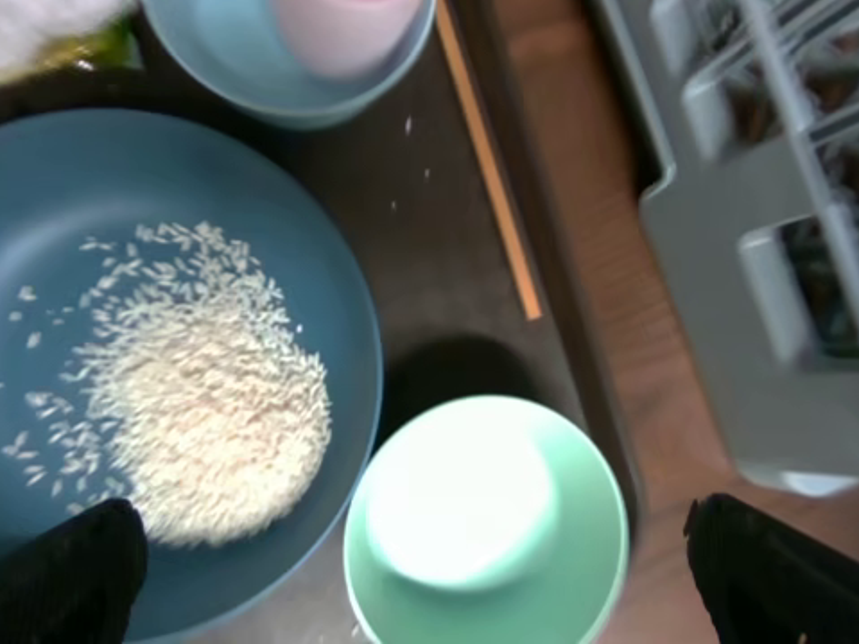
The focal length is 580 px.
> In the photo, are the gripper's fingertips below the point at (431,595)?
no
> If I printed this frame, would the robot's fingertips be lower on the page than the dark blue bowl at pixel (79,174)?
yes
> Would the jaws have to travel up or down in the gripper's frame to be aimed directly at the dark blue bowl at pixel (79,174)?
up
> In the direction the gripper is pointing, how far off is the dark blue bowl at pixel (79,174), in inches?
7.0
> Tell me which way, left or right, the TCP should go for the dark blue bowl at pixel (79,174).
left
